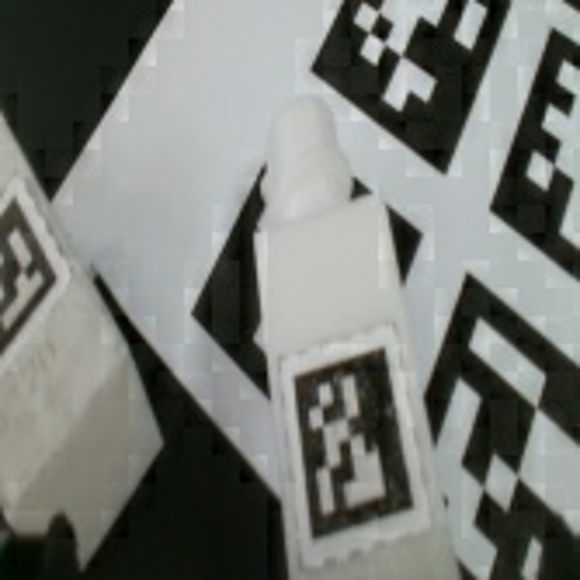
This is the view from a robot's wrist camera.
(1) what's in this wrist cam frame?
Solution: A white part with a rounded tip and a black-and-white square marker on it, over a white sheet printed with larger markers on a dark surface, with another tagged pale block at the left.
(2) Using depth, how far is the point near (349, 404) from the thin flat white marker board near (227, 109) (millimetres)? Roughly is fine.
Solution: 85 mm
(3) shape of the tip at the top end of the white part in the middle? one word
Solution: Rounded
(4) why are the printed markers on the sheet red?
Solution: They're black, not red.
